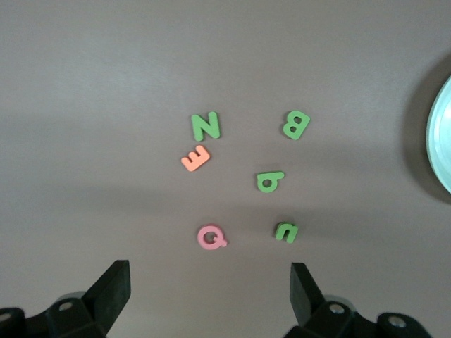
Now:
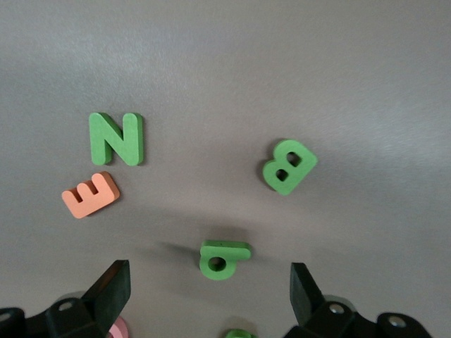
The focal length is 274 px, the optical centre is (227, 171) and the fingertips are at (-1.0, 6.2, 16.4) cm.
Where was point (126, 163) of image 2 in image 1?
[213, 138]
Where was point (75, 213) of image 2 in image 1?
[189, 168]
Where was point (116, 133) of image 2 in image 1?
[206, 123]
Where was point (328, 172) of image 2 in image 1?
[317, 124]
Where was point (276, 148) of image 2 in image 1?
[287, 116]
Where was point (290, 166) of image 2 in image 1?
[296, 124]
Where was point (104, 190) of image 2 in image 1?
[203, 154]
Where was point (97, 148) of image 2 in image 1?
[197, 132]
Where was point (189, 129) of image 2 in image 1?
[241, 115]
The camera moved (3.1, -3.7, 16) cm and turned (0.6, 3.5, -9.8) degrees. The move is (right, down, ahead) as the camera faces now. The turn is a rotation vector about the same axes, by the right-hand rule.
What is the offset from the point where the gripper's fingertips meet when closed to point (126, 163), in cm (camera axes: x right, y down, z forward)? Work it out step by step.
In image 1: (213, 138)
Lens distortion: small
With the camera's turn undone = (213, 138) rotated by (-0.6, -3.5, 9.8) degrees = (202, 137)
Disparity in x = 202 − 126 = 76 px
Pixels from centre = 202 − 227 = -25 px
Depth = (focal length × move right − pixels from centre × move ahead) / disparity = (274 × 3.1 − (-25) × 16) / 76 = (849.4 − (-400)) / 76 = 1249.4 / 76 = 16.4 cm
Right of the camera = (x − centre x) × depth / focal length = (126 − 227) × 16.4 / 274 = -6.0 cm
Down from the camera = (y − centre y) × depth / focal length = (163 − 171) × 16.4 / 274 = -0.5 cm
Offset = (right, down, depth) − fingertips = (-6.0, -0.5, 16.4) − (-1.0, 6.2, 16.4) = (-5.0, -6.7, 0.0) cm
Is that point where the fingertips would close? no
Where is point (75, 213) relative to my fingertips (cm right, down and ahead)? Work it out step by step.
In image 1: (189, 168)
Lens distortion: small
With the camera's turn undone = (189, 168) rotated by (-0.6, -3.5, 9.8) degrees = (173, 163)
Disparity in x = 173 − 75 = 98 px
Pixels from centre = 173 − 227 = -54 px
Depth = (focal length × move right − pixels from centre × move ahead) / disparity = (274 × 3.1 − (-54) × 16) / 98 = (849.4 − (-864)) / 98 = 1713.4 / 98 = 17.5 cm
Right of the camera = (x − centre x) × depth / focal length = (75 − 227) × 17.5 / 274 = -9.7 cm
Down from the camera = (y − centre y) × depth / focal length = (213 − 171) × 17.5 / 274 = 2.7 cm
Offset = (right, down, depth) − fingertips = (-9.7, 2.7, 17.5) − (-1.0, 6.2, 16.4) = (-8.7, -3.5, 1.1) cm
Is that point where the fingertips would close? no
